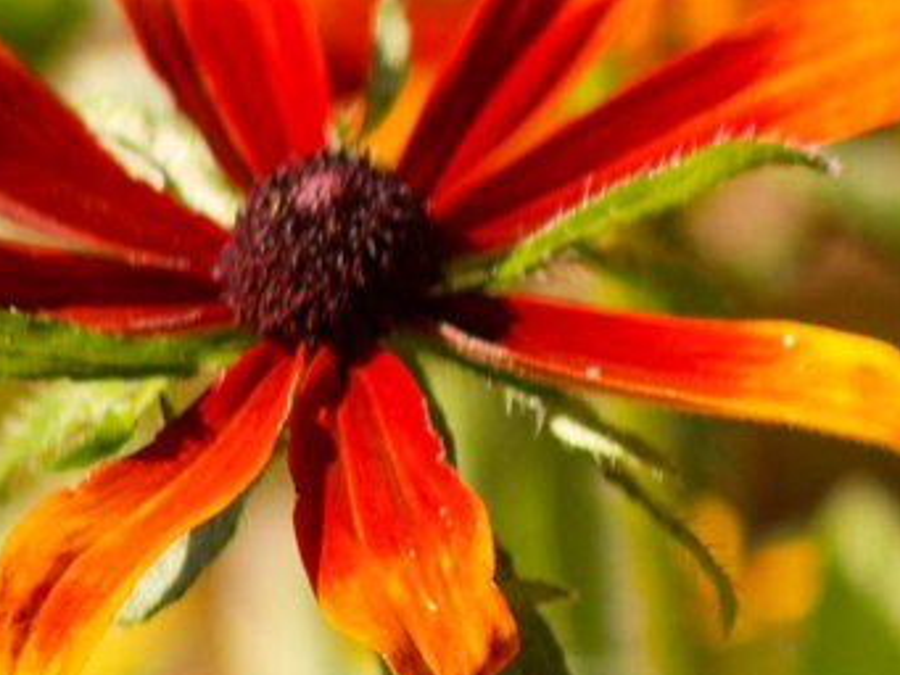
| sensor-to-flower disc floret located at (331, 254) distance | 0.252 metres |
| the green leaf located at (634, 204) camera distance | 0.248 metres |
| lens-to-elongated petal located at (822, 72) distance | 0.255 metres |
